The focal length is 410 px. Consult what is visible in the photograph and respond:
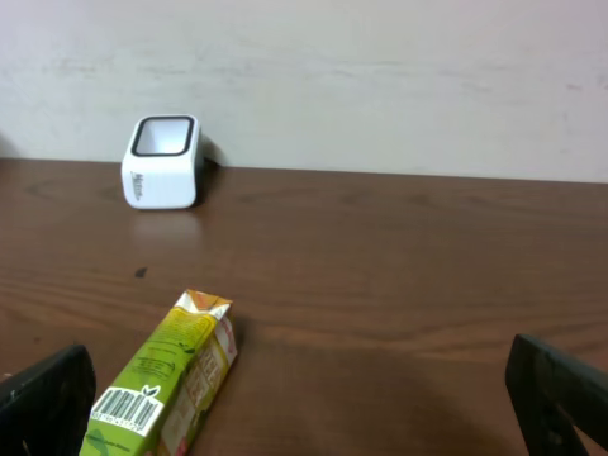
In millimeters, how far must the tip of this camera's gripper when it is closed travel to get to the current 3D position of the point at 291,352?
230

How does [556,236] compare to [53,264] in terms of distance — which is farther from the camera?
[556,236]

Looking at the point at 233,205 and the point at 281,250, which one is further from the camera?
the point at 233,205

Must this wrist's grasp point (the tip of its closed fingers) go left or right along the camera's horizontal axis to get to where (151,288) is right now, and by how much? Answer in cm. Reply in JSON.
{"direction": "left", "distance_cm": 14.0}

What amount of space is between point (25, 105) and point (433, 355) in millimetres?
666

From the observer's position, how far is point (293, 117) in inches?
22.83

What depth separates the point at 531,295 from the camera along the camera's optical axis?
0.376 metres

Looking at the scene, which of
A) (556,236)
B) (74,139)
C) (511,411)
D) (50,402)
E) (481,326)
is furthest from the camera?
(74,139)

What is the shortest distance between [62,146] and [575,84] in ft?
2.427

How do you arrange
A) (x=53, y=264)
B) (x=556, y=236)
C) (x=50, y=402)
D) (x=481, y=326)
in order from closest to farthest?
(x=50, y=402)
(x=481, y=326)
(x=53, y=264)
(x=556, y=236)

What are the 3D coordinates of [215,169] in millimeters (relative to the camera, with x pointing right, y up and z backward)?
(-134, 89, -619)

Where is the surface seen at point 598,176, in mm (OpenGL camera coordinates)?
(411, 72, -580)

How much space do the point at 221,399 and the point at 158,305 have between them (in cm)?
11.7

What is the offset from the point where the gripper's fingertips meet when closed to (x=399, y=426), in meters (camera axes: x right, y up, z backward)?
(0.064, -0.093, -0.171)

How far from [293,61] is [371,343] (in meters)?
0.385

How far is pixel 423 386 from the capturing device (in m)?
0.292

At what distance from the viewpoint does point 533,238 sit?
1.502ft

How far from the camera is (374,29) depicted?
1.680ft

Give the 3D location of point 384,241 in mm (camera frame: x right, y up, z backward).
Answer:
(87, -14, -451)

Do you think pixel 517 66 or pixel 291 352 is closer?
pixel 291 352

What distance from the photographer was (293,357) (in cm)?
31.3

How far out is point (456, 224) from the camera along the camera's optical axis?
1.577ft

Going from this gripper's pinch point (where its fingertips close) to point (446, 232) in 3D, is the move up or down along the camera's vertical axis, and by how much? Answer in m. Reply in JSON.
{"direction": "up", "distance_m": 0.029}

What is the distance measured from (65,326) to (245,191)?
0.923ft

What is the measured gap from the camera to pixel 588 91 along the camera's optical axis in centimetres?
52.6

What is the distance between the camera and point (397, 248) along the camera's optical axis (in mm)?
439

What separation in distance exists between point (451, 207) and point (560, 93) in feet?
0.672
